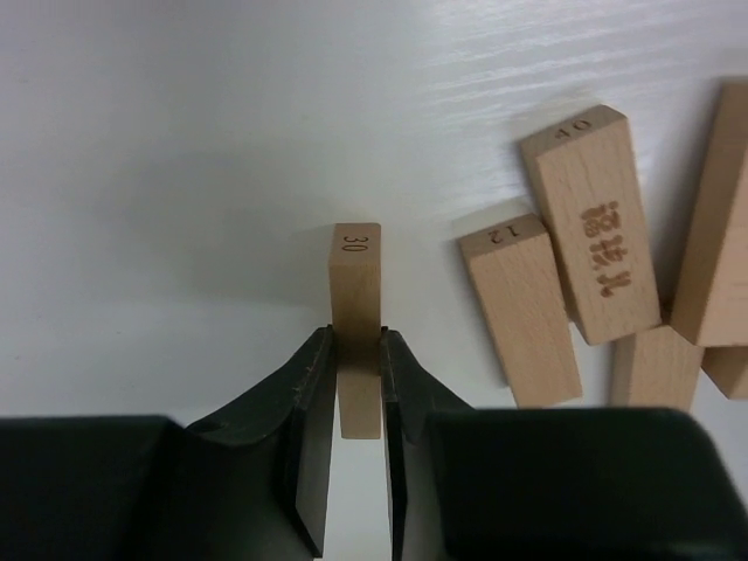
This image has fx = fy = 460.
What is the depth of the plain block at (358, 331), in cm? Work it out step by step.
Physical size ~ 1.3 cm
Opposite edges: (334, 331), (380, 331)
Size in the image = 380 - 334 = 46 px
Depth = focal length * physical size / size in the image = 460 * 1.3 / 46 = 13.0 cm
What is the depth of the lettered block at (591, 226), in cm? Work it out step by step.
Physical size ~ 2.5 cm
Opposite edges: (553, 239), (641, 211)
Size in the image = sqrt((641 - 553)**2 + (239 - 211)**2) = 92 px
Depth = focal length * physical size / size in the image = 460 * 2.5 / 92 = 12.5 cm
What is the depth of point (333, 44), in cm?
11.6
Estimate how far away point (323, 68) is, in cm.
11.9
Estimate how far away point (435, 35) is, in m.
0.12
